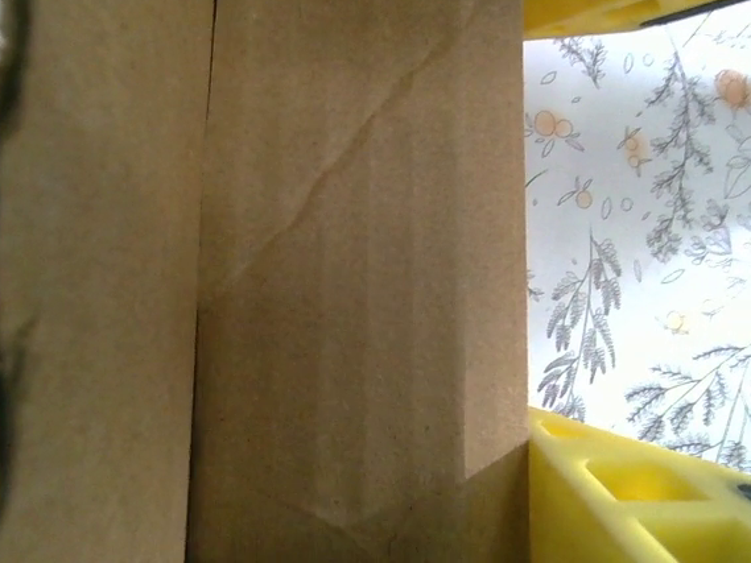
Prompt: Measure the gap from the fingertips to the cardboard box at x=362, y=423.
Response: Approx. 0.9 inches

